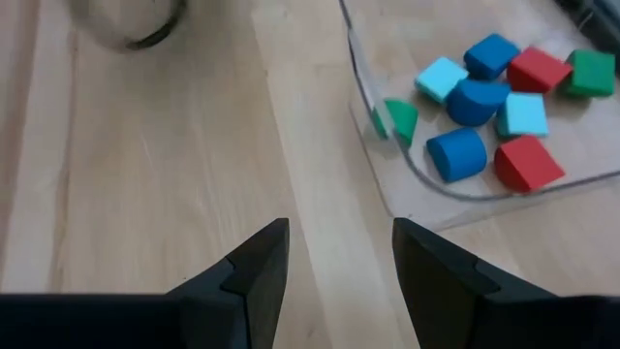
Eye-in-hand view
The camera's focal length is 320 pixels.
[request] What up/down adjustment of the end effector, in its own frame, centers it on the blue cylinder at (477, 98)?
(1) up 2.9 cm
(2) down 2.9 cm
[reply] (1) up 2.9 cm
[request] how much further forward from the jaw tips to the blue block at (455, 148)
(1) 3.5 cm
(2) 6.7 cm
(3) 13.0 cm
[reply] (3) 13.0 cm
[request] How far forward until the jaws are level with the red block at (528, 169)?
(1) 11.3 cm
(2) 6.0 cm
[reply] (1) 11.3 cm
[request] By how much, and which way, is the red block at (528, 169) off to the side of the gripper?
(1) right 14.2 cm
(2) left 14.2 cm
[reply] (1) right 14.2 cm
